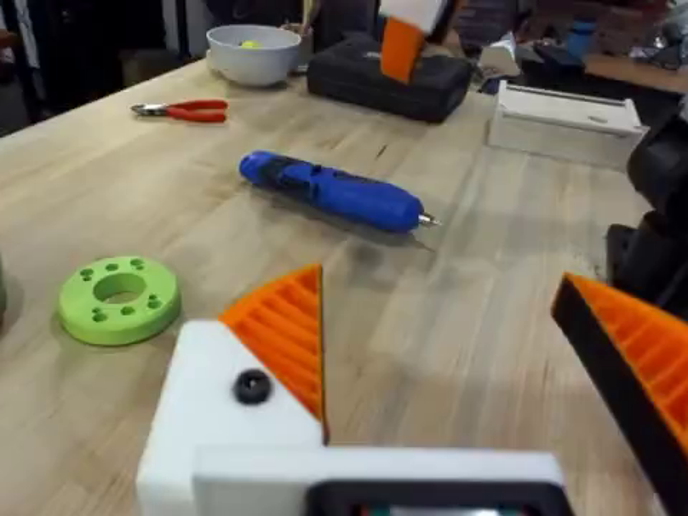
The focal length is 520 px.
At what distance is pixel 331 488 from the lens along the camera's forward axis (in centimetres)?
9.9

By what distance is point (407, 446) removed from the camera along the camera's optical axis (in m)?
0.330

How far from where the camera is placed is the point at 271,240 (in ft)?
1.646

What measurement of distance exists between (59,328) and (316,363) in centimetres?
30.7

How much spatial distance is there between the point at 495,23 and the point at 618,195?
4.447 ft

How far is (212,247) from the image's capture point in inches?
18.93

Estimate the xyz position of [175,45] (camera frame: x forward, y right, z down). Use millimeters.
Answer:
(2660, -869, -1096)

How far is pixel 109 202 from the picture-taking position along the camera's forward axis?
20.72 inches

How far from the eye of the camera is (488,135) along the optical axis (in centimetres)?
77.6

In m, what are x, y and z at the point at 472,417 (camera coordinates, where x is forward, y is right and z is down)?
(0.354, 0.086, 0.107)

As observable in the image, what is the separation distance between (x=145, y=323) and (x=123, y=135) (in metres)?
0.386

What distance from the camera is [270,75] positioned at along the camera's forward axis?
826 millimetres

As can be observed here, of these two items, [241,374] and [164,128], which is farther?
[164,128]

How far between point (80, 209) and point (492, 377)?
41.5cm

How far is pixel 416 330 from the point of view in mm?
419

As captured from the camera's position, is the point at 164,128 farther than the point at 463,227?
Yes

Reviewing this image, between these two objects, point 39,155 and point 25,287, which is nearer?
point 25,287
